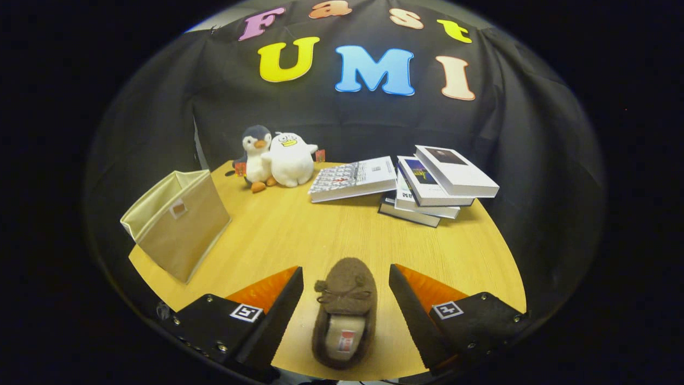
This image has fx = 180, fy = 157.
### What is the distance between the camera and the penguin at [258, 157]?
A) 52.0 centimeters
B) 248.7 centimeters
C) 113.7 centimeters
A) 52.0 centimeters

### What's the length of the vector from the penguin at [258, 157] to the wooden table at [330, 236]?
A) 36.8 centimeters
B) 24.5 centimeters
A) 36.8 centimeters

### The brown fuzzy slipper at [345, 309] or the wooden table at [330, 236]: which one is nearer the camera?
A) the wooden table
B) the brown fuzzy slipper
B) the brown fuzzy slipper

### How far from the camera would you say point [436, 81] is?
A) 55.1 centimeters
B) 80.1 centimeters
A) 55.1 centimeters

